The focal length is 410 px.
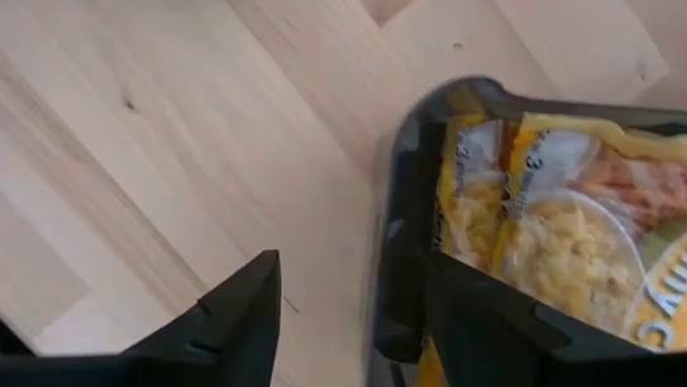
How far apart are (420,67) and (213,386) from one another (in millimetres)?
170

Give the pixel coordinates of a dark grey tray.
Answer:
(394, 225)

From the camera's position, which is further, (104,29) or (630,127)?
(104,29)

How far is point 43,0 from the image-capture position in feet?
0.583

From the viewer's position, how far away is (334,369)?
0.209 metres

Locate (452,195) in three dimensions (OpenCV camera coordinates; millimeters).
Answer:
(38, 1, 147)

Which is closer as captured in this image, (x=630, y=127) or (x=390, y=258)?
(x=630, y=127)

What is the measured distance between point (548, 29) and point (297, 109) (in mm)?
119

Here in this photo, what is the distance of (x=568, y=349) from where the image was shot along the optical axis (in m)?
0.060

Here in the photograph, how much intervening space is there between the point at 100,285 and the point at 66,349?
0.041 meters

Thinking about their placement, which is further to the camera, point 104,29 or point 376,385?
point 376,385

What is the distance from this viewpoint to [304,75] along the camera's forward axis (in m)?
0.189

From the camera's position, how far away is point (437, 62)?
0.626 ft

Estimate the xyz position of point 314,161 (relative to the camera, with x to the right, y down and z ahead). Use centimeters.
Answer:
(-1.4, -1.5, 19.4)

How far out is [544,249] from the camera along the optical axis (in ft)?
0.422

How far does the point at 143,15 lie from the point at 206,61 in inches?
1.35

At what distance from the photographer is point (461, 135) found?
0.148 m

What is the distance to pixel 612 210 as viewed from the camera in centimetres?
12.4
